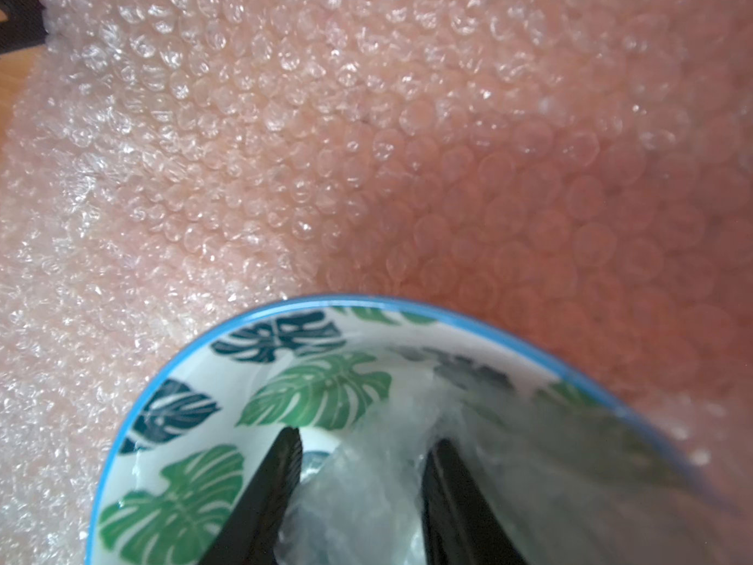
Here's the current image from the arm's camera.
[request] State the lateral offset of the leaf-printed bowl near (171, 493) with respect to the gripper tips. [inches] Reply in plain English.
[reply] Roughly 2 in left.
[request] Find the left/right offset of the bubble wrap near (552, 126) relative to the tips of the gripper. [inches] Reply in plain English.
[reply] 2 in right or so.
